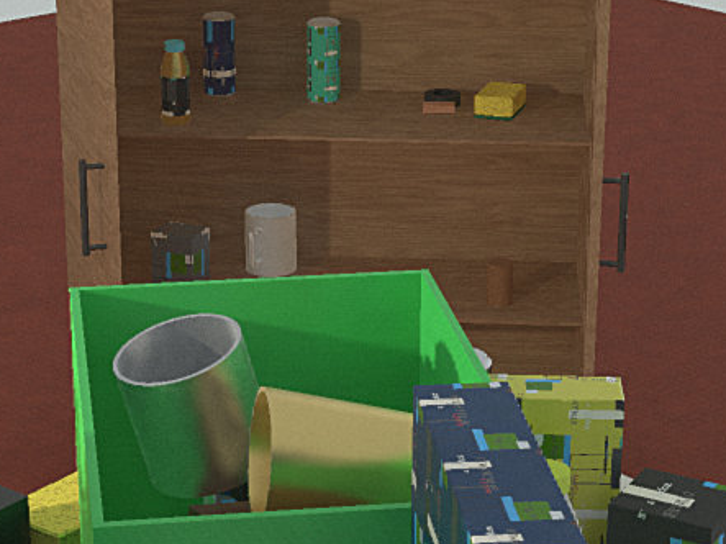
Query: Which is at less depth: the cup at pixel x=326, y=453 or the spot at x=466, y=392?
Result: Between the cup at pixel x=326, y=453 and the spot at x=466, y=392, the lens is nearest to the spot at x=466, y=392.
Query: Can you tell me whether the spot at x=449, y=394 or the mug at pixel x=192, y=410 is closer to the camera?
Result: Depth-wise, of the spot at x=449, y=394 and the mug at pixel x=192, y=410, the nearer is the spot at x=449, y=394.
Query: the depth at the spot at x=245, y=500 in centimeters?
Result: Relative to the camera, the spot at x=245, y=500 sits at a depth of 144 cm.
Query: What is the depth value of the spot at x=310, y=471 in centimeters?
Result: In camera coordinates, the spot at x=310, y=471 has a depth of 131 cm.
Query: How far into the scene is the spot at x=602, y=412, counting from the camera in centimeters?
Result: Along the camera's viewing axis, the spot at x=602, y=412 is 140 cm out.
